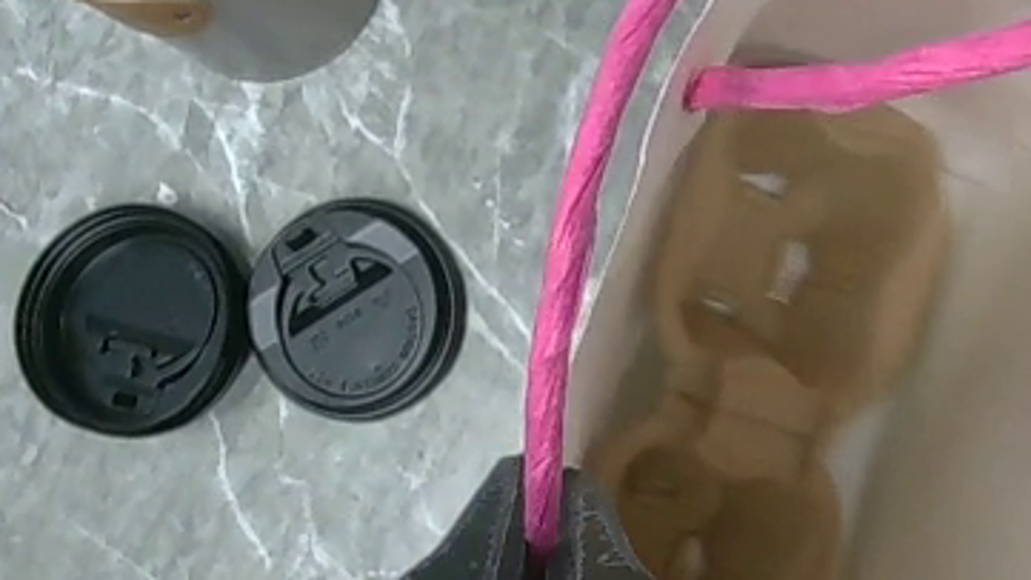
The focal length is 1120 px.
How much is the width of the black lid at <358, 307>? Round it. Spell it out.
Nine centimetres.
what depth is the black lid at <358, 307> at
Round it. Spell it out.
Forty-four centimetres.
